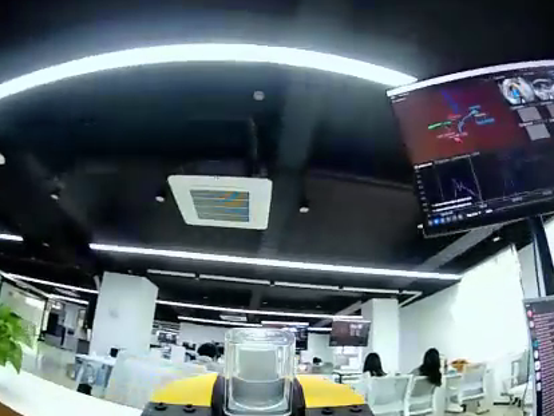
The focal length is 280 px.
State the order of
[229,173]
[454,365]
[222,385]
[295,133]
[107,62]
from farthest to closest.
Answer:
1. [454,365]
2. [229,173]
3. [295,133]
4. [107,62]
5. [222,385]

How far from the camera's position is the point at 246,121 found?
218.5 centimetres

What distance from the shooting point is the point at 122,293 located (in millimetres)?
4684

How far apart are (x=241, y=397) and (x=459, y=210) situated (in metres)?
0.539

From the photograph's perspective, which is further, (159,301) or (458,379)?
(159,301)

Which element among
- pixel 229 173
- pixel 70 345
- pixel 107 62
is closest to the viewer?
pixel 107 62

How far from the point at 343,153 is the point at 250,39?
4.286ft

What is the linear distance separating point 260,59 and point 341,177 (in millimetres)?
1503

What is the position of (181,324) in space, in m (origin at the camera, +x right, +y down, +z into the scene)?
(-1.782, 2.165, 4.755)

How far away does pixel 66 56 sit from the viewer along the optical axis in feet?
4.661

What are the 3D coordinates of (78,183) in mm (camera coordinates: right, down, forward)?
(-2272, -367, 2687)

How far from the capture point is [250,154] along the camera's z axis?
2472 millimetres

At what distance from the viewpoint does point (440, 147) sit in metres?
0.519

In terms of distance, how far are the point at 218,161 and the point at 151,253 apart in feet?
7.418

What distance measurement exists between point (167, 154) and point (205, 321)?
3566 millimetres

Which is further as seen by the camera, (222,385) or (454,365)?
(454,365)

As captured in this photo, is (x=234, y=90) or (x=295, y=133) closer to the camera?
(x=234, y=90)

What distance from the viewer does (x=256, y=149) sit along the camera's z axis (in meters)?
2.424

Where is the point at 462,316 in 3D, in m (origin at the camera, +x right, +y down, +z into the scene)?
(3.547, 1.834, 4.177)

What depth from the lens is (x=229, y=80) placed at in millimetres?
1877

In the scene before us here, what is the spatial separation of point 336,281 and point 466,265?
2.588 m

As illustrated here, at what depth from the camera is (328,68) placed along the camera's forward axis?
61.80 inches

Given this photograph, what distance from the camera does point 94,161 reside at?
2.426 m
